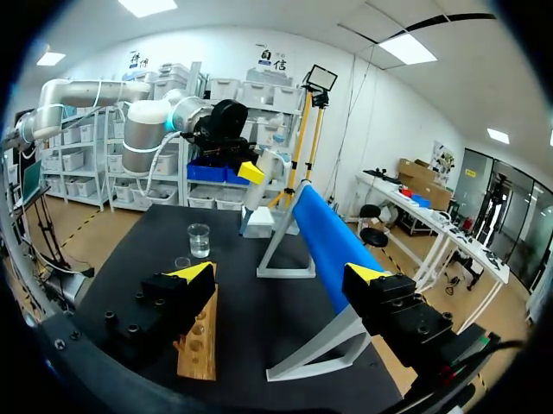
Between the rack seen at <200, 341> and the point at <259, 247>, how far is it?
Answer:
about 1.3 feet
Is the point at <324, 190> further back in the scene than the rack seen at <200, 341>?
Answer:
yes
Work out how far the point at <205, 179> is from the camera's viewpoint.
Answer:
about 5.8 feet
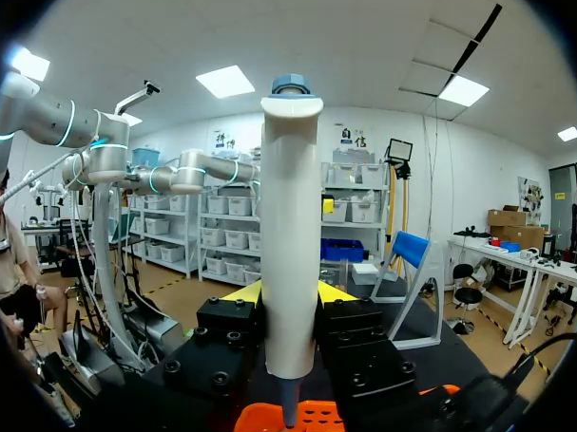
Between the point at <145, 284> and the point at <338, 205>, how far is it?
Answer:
about 8.7 feet
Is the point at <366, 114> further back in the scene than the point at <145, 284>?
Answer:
yes
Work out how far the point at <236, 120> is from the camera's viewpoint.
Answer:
about 9.7 feet
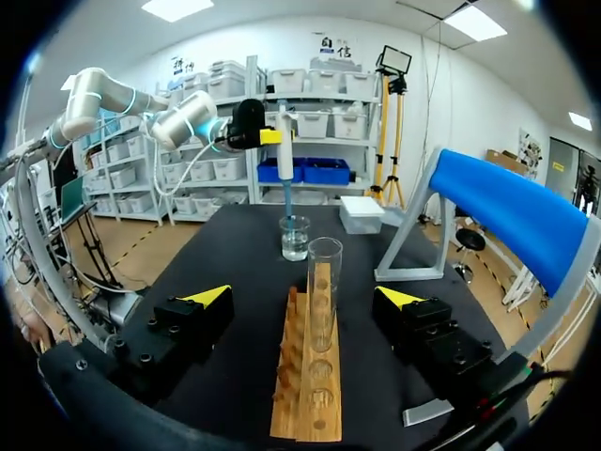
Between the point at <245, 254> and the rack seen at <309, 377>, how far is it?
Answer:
about 1.2 feet
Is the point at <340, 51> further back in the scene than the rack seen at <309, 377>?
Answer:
yes
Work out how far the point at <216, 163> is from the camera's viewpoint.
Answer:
about 5.9 feet
